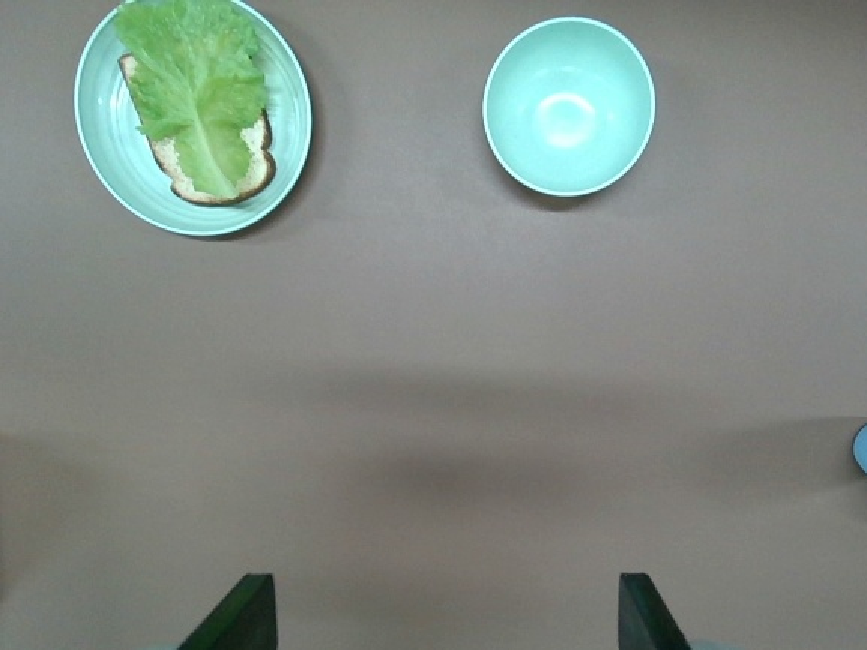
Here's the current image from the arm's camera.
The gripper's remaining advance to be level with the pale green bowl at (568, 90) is 35 centimetres.
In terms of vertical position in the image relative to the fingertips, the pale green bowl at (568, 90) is further up.
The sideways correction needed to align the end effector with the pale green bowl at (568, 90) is 8 centimetres right.
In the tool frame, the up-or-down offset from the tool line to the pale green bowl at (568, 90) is 27 centimetres up.
